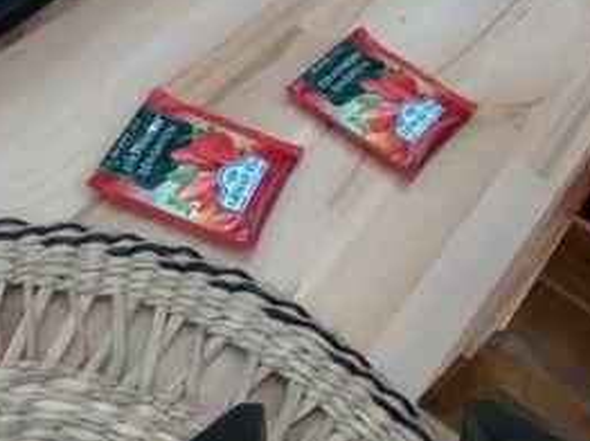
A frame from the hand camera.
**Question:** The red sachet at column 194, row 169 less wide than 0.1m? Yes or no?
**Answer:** Yes.

